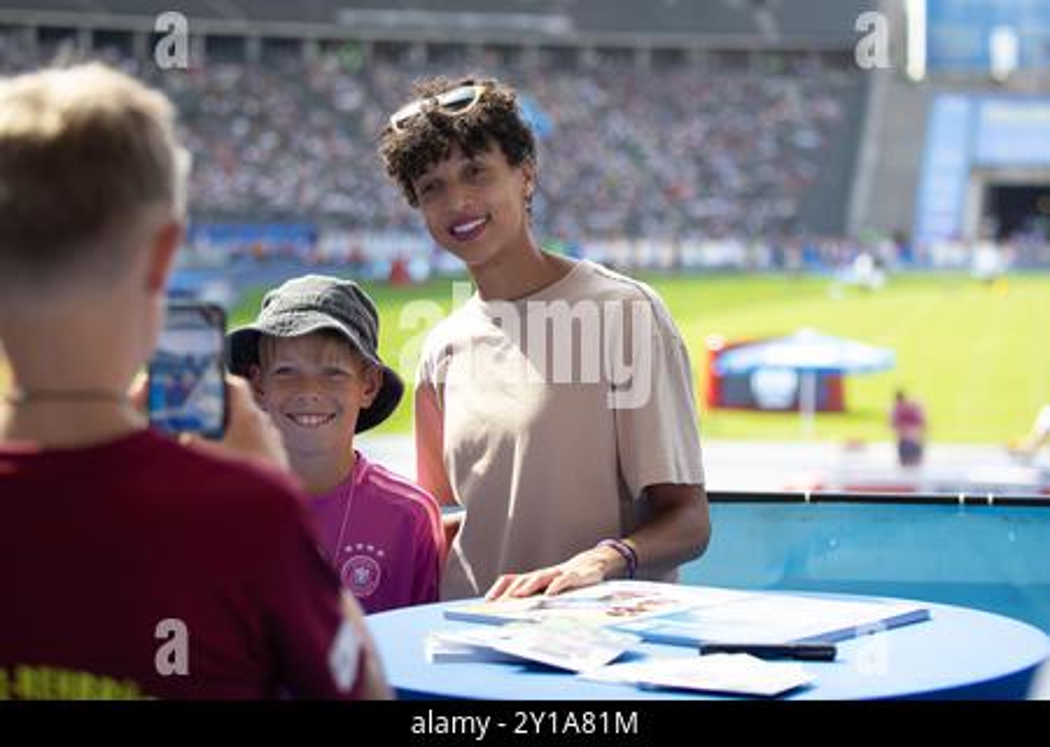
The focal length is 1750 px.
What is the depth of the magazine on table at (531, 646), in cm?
235.0
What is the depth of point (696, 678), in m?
2.195
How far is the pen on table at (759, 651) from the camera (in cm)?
232.2
